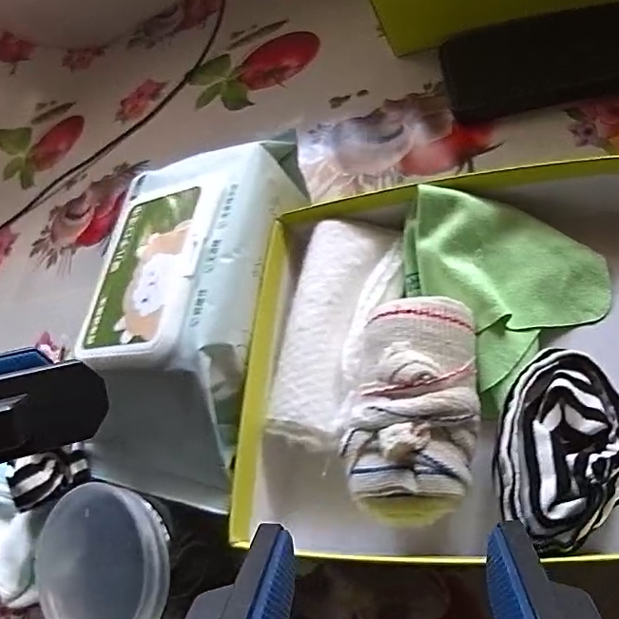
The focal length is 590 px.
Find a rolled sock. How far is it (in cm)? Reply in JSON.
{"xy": [410, 413], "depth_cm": 19.3}
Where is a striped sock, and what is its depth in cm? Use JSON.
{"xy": [562, 455], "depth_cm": 18.4}
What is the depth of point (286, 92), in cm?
35.8
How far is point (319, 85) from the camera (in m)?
0.35
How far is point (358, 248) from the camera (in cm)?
25.2
